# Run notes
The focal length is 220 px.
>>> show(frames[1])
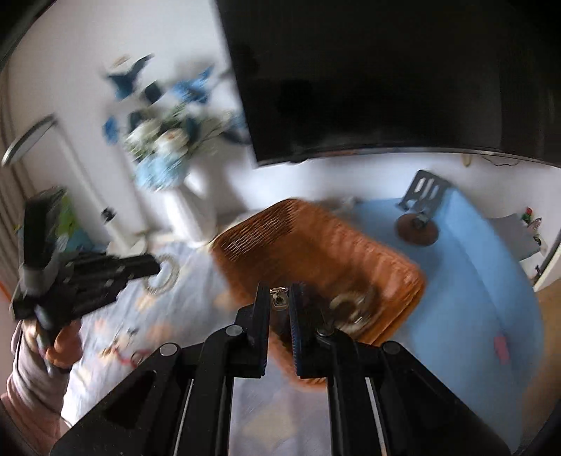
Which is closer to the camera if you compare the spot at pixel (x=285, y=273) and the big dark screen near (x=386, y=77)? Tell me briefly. The big dark screen near (x=386, y=77) is in front.
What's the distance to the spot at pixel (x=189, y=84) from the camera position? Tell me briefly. Roughly 255 mm.
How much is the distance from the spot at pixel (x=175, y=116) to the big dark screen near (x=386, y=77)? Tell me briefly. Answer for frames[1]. Best guess: 343 mm.
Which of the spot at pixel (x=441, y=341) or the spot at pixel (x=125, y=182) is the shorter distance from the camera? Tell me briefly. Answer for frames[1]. The spot at pixel (x=441, y=341) is closest.
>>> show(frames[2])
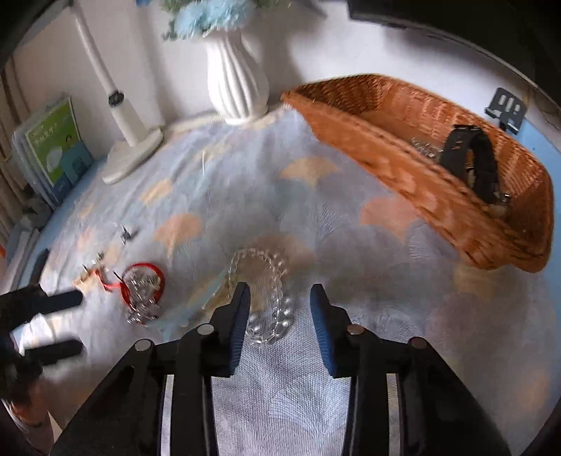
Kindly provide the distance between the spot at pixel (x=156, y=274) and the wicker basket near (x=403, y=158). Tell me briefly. approx 207 mm
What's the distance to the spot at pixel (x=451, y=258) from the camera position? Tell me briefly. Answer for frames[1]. Around 289 mm.
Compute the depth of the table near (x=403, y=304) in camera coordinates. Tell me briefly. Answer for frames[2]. Somewhere near 116 mm.
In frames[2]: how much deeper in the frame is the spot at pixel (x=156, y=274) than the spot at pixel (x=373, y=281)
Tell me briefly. 34 mm behind.
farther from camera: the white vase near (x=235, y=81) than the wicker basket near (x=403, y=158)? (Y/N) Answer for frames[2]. Y.
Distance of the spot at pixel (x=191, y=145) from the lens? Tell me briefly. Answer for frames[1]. That's 332 mm.
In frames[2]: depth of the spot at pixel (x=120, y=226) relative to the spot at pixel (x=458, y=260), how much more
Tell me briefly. I'd say 99 mm.
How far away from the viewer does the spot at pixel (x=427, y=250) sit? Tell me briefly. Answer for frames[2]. The spot at pixel (x=427, y=250) sits about 133 mm away.
